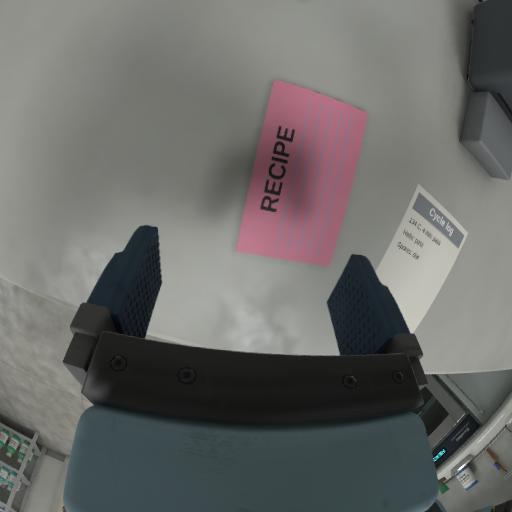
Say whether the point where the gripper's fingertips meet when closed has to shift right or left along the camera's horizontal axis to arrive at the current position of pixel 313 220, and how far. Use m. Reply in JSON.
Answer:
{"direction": "right", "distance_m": 0.044}

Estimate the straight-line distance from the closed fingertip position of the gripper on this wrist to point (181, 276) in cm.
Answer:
7.9

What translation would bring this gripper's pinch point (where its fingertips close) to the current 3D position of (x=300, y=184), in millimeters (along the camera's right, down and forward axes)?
(33, -57, 46)

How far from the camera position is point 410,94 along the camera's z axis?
0.543 feet

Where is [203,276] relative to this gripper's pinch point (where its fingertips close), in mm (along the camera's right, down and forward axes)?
(-38, 9, 60)

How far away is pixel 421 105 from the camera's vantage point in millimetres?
170

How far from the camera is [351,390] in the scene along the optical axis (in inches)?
2.37

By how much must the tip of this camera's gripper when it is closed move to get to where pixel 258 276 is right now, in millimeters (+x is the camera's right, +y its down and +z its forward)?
(4, 9, 67)

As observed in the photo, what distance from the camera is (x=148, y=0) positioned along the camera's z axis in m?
0.11

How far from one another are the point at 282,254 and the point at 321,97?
0.396 ft

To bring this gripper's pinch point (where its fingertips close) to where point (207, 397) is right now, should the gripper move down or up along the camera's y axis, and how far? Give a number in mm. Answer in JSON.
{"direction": "down", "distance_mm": 26}

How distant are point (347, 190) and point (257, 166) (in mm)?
71

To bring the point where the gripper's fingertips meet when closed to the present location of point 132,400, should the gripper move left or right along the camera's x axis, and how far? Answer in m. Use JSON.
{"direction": "left", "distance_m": 0.027}

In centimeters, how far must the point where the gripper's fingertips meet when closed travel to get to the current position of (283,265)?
7.1

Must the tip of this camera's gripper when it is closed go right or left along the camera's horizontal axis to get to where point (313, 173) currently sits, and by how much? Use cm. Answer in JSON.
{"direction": "right", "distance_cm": 4.3}

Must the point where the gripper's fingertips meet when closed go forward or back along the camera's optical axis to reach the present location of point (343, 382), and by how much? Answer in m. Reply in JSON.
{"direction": "back", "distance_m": 0.069}

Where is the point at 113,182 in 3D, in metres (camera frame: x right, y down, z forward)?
(-0.100, -0.052, 0.158)

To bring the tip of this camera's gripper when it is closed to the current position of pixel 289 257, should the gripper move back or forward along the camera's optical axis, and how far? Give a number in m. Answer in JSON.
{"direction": "forward", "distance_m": 0.063}

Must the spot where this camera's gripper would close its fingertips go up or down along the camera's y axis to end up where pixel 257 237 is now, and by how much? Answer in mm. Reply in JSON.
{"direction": "up", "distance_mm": 20}

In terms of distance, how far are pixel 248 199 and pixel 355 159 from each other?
87mm
